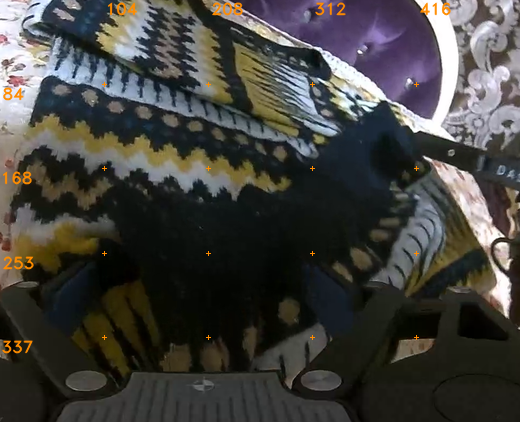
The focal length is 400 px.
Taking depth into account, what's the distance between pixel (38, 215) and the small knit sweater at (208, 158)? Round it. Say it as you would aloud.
ten centimetres
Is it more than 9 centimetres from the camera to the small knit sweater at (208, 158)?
yes
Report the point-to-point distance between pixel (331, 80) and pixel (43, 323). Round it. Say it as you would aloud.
forty-four centimetres
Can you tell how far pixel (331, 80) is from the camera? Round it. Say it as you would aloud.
forty-six centimetres
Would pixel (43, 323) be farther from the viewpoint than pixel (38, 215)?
no
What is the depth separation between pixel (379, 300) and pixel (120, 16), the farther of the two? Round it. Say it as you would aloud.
fourteen centimetres
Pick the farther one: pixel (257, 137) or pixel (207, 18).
pixel (207, 18)
